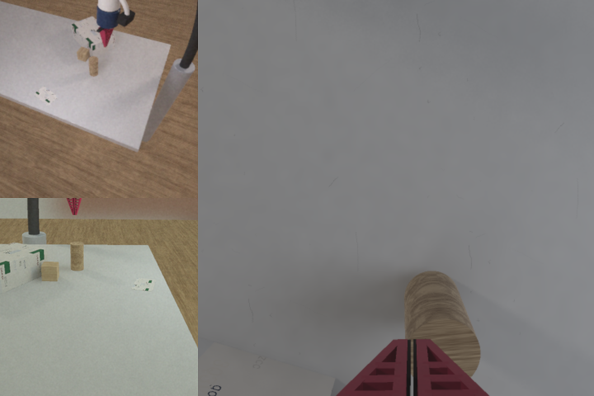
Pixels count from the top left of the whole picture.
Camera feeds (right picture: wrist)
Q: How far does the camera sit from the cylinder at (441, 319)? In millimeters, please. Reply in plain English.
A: The depth of the cylinder at (441, 319) is 195 mm.
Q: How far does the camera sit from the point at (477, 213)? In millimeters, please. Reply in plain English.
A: The depth of the point at (477, 213) is 267 mm.
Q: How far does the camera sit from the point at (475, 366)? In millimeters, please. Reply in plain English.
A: The depth of the point at (475, 366) is 198 mm.
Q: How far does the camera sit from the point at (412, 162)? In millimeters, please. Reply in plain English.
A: The depth of the point at (412, 162) is 263 mm.
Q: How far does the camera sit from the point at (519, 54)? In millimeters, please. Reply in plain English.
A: The depth of the point at (519, 54) is 253 mm.
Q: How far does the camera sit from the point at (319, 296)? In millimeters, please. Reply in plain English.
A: The depth of the point at (319, 296) is 276 mm.
